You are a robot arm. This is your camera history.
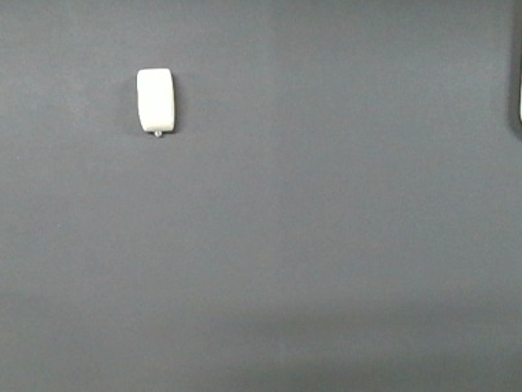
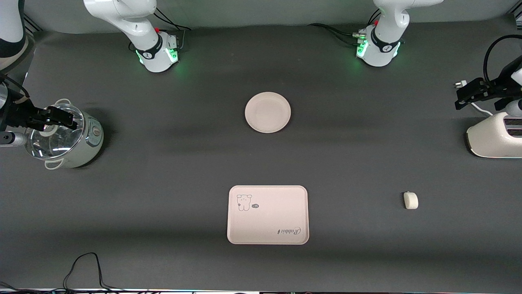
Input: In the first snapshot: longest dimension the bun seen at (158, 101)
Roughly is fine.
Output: Lengthwise, the bun seen at (158, 101) comes in at around 3 inches.
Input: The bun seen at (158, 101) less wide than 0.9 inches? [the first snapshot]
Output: No.
